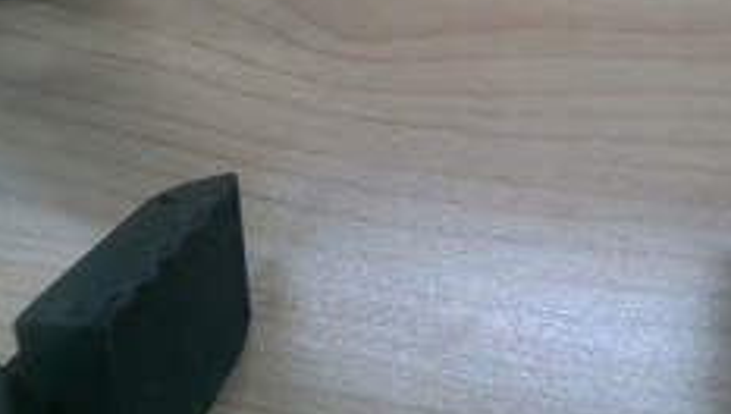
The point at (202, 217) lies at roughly 8.2 cm from the camera.
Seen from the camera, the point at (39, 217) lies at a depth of 12.0 cm.
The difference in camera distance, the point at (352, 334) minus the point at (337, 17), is -2.7 cm.
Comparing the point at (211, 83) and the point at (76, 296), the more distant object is the point at (211, 83).
